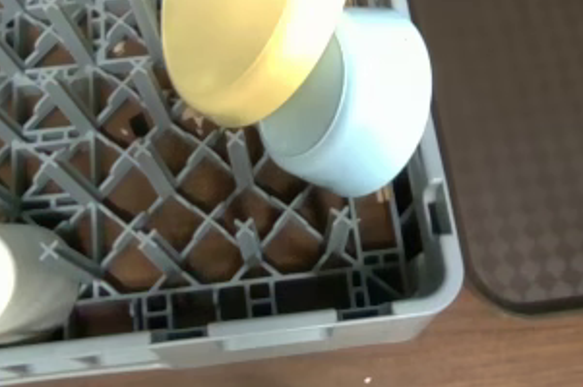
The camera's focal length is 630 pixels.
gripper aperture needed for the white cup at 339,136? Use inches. about 2.7 inches
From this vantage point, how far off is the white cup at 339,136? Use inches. about 13.3 inches
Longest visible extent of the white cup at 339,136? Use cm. about 10.3 centimeters
